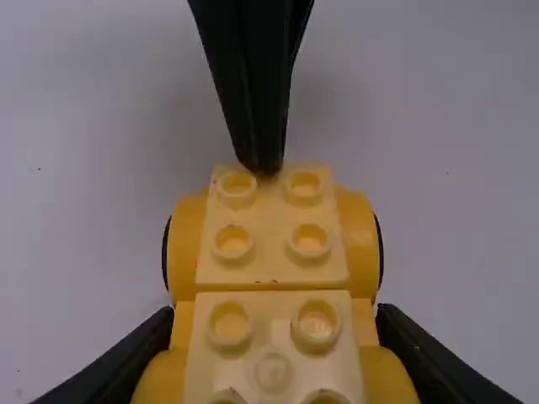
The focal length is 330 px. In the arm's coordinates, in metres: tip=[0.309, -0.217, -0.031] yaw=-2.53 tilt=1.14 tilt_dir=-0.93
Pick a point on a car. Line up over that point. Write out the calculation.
Car: pixel (273, 252)
Where the gripper would land: (278, 324)
Error right in the picture ≈ 0.001 m
Error up in the picture ≈ 0.004 m
Picture right, in the arm's axes = (cos(yaw), sin(yaw)) = (cos(-2.53), sin(-2.53)) = (-0.819, -0.574)
Picture up, in the arm's axes = (-sin(yaw), cos(yaw)) = (0.574, -0.819)
Move = error right × picture right + error up × picture up = 0.001 × (-0.819, -0.574) + 0.004 × (0.574, -0.819) = (0.001, -0.004) m
New position = tip + move = (0.309, -0.217) + (0.001, -0.004) = (0.310, -0.221) m
Distance to move = √(0.001² + (-0.004)²) = 0.004 m
Lined up before moving (within 0.02 m)? 0.004 < 0.02, so yes
